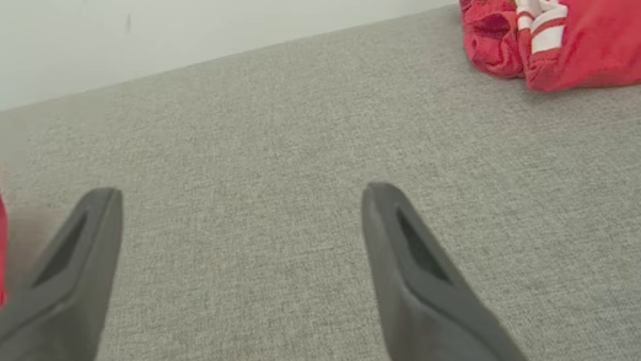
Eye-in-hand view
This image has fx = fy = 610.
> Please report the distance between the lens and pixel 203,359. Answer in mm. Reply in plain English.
The camera sees pixel 203,359 at a depth of 199 millimetres.
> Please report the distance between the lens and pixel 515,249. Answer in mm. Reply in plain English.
The camera sees pixel 515,249 at a depth of 219 millimetres.
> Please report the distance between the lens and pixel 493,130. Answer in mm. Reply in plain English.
The camera sees pixel 493,130 at a depth of 281 millimetres.
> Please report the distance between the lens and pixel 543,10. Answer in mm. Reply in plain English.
The camera sees pixel 543,10 at a depth of 292 millimetres.
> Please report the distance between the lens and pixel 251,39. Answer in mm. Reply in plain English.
The camera sees pixel 251,39 at a depth of 599 millimetres.
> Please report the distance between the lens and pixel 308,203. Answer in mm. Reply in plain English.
The camera sees pixel 308,203 at a depth of 257 millimetres.
